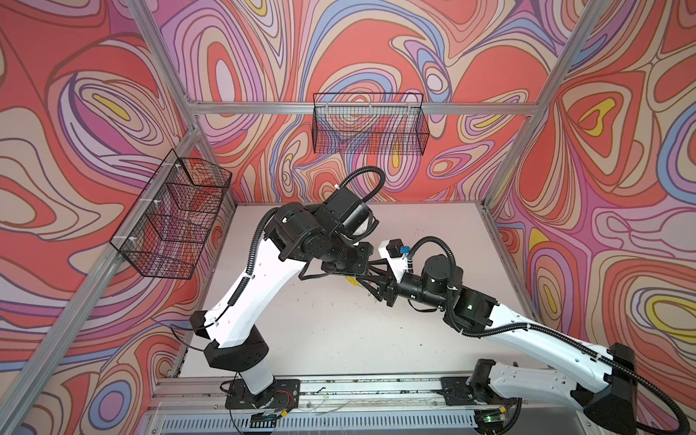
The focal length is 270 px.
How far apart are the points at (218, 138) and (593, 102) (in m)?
1.205
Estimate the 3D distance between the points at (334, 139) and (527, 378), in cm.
94.0
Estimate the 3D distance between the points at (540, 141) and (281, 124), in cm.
94.4
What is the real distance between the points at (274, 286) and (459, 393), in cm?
65.3
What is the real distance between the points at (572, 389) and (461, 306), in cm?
23.4
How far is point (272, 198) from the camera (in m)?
1.259
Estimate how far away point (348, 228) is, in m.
0.446
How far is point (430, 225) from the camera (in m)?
1.175
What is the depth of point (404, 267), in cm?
57.2
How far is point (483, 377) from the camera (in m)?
0.647
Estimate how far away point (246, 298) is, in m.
0.390
